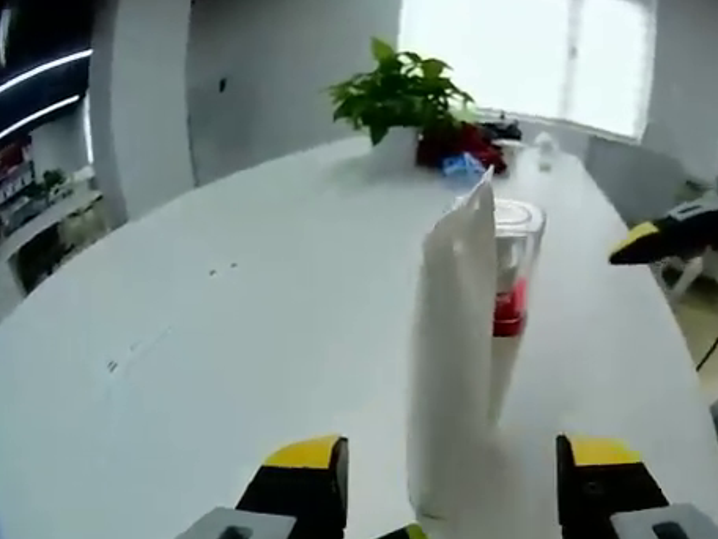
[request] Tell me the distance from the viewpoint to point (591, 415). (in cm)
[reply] about 19.7 centimetres
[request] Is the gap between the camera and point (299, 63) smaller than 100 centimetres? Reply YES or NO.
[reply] NO
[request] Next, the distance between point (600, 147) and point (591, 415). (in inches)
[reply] about 58.2 inches
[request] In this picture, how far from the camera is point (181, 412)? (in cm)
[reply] about 24.2 centimetres
